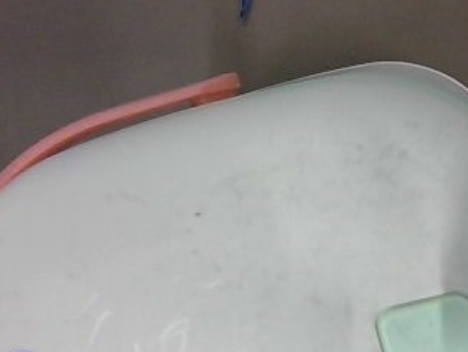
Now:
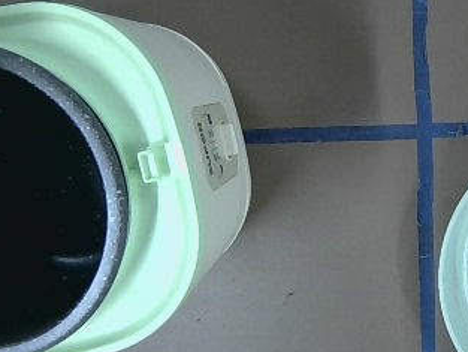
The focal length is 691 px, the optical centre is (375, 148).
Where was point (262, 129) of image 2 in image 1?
out of view
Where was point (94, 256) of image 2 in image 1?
out of view
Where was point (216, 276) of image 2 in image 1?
out of view
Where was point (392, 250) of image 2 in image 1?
out of view
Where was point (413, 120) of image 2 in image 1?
out of view
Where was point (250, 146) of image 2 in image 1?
out of view
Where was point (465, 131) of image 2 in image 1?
out of view
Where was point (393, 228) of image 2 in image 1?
out of view
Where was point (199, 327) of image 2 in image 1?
out of view
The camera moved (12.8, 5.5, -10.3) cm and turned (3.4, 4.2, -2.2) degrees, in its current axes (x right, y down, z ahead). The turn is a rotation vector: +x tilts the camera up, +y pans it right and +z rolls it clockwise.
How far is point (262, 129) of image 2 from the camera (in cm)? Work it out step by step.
In image 1: out of view, so can't triangulate
Estimated depth ≈ 46.4 cm
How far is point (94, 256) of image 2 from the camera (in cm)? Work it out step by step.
In image 1: out of view, so can't triangulate
Estimated depth ≈ 40.5 cm
